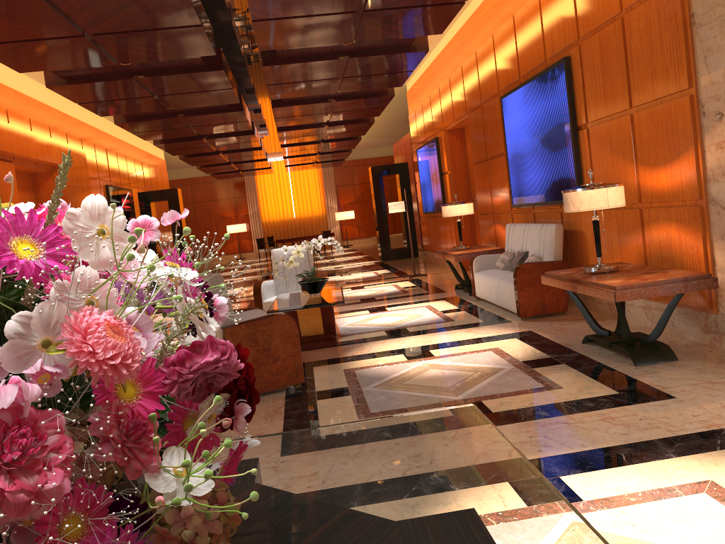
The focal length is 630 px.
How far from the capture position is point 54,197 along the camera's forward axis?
656mm

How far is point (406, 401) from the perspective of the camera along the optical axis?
417 centimetres

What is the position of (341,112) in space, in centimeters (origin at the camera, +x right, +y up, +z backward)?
(-41, 260, -1217)

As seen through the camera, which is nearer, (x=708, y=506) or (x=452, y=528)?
(x=452, y=528)

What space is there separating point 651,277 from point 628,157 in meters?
1.46

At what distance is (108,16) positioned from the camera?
5568 mm

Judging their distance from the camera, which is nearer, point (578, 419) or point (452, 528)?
point (452, 528)

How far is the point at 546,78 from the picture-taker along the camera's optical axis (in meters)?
6.69

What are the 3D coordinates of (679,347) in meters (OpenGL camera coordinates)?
(2.38, -0.75, -4.71)

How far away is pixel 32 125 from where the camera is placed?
10.1 metres

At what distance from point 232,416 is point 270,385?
399cm

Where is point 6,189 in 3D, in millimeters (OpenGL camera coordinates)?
(-5071, 818, -8942)

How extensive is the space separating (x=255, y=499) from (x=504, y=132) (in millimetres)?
8026

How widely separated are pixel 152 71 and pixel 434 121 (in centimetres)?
596

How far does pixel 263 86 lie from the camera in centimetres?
1306

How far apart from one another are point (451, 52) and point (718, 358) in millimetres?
7449

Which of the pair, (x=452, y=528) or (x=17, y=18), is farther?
(x=17, y=18)

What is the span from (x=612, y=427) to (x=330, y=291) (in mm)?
3876

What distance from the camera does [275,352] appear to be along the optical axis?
4.71m

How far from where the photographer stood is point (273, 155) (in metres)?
26.2

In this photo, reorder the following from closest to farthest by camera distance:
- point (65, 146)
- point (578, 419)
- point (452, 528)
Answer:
1. point (452, 528)
2. point (578, 419)
3. point (65, 146)

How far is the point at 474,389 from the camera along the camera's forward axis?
4260mm

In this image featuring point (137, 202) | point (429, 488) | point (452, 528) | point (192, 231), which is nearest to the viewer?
point (452, 528)
